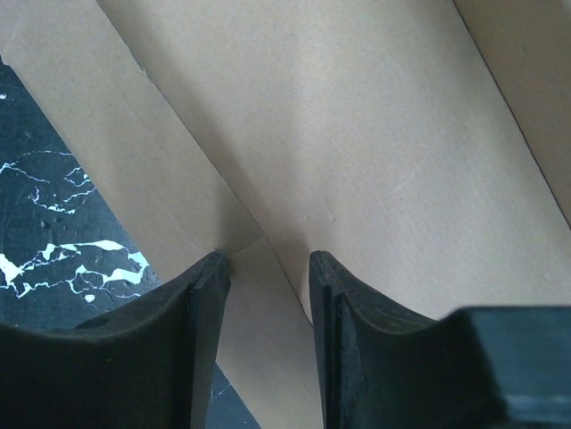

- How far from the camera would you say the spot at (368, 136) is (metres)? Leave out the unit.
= 0.160
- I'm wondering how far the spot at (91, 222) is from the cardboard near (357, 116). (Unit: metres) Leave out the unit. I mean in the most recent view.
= 0.131
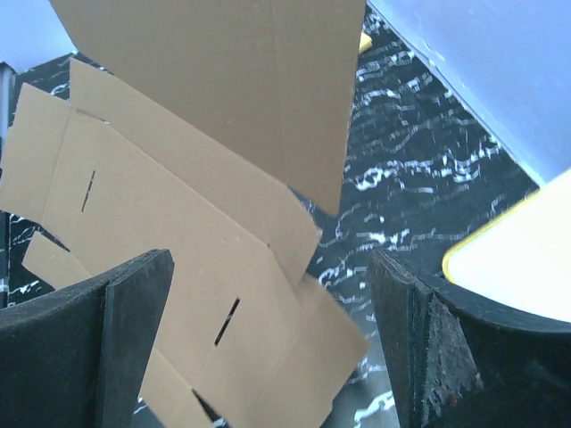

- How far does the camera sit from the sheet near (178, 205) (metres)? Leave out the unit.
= 0.363
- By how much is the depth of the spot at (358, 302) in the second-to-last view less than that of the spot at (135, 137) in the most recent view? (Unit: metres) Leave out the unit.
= 0.299
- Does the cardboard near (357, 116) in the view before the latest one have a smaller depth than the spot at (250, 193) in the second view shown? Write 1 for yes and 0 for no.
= 1
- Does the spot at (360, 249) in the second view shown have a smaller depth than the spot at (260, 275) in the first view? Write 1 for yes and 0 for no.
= 0
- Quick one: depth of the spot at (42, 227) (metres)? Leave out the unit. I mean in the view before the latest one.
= 0.159
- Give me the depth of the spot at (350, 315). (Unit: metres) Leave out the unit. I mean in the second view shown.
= 0.399
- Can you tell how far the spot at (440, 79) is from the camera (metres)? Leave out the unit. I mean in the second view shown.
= 0.541
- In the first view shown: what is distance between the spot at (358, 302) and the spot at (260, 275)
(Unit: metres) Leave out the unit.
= 0.079
